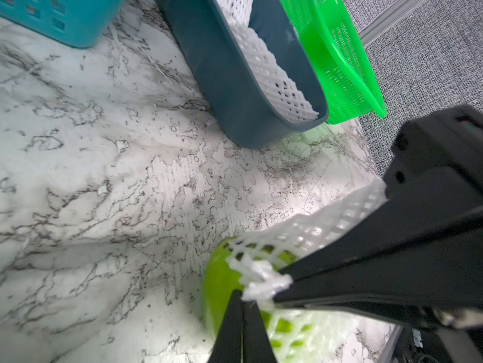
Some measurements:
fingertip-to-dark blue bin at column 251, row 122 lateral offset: Right: 1.2 cm
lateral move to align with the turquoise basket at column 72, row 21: Left: 9.7 cm
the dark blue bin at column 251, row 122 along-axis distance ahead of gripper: 12.3 cm
